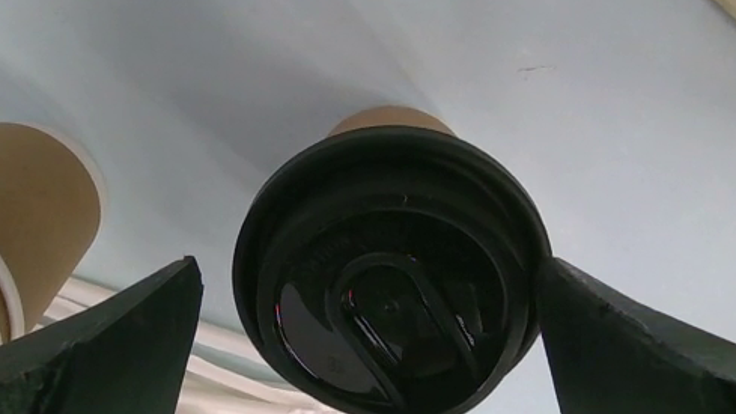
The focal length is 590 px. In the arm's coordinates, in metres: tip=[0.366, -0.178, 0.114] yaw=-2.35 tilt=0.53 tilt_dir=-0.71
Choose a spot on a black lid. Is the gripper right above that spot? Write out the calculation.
Black lid: pixel (392, 246)
Spot straight below the gripper: (365, 273)
Error right in the picture ≈ 0.006 m
Error up in the picture ≈ 0.008 m
Picture right, in the arm's axes = (cos(yaw), sin(yaw)) = (cos(-2.35), sin(-2.35)) = (-0.703, -0.711)
Picture up, in the arm's axes = (-sin(yaw), cos(yaw)) = (0.711, -0.703)
Move = error right · picture right + error up · picture up = 0.006 · (-0.703, -0.711) + 0.008 · (0.711, -0.703) = (0.001, -0.010) m
New position = tip + move = (0.366, -0.178) + (0.001, -0.010) = (0.367, -0.188) m
Length of the move = √(0.001² + (-0.010)²) = 0.010 m
Lined up (within 0.02 m)? 0.010 < 0.02, so yes
